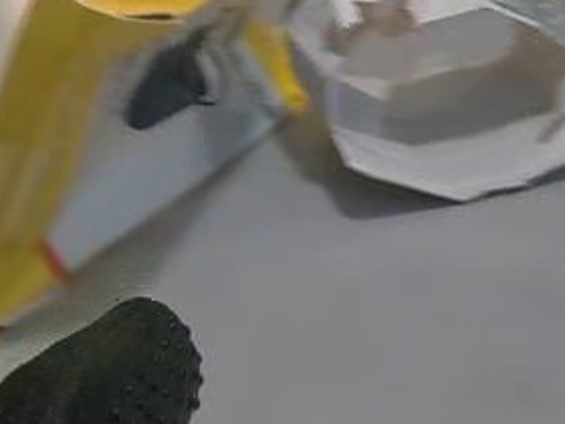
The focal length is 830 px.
the surface at (329, 61) range from camera: 28 cm
the surface at (37, 204) range from camera: 22 cm
the surface at (156, 190) range from camera: 27 cm
the surface at (404, 320) range from camera: 21 cm
the surface at (428, 396) range from camera: 18 cm
